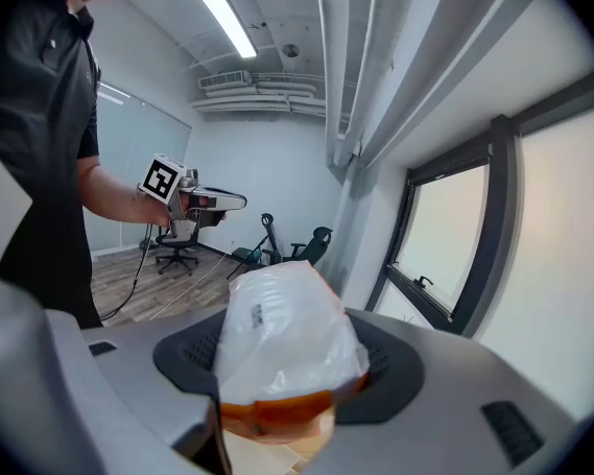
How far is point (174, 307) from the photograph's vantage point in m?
1.30

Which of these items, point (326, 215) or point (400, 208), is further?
point (326, 215)

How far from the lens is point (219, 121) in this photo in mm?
2474

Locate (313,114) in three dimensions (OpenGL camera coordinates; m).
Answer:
(0.272, 1.853, -2.010)

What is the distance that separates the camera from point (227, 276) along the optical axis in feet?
7.33

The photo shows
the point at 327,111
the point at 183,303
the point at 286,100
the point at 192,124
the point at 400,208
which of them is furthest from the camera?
the point at 192,124

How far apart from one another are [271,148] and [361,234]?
6.715ft

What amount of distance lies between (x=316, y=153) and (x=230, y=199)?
96.33 inches

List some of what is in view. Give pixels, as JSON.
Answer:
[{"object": "plastic-wrapped tissue pack", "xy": [284, 331]}]

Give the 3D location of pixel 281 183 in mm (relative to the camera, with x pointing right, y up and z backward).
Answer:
(-251, 884, -2475)

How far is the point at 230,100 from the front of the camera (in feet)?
6.35

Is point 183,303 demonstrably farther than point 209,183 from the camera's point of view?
No

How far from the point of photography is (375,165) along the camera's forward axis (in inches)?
56.92

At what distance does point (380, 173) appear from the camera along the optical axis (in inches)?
48.55

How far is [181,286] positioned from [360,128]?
8.268 feet

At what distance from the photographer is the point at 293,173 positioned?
7.955 feet

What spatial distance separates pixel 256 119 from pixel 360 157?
1997 millimetres

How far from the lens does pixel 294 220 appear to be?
253.1 centimetres
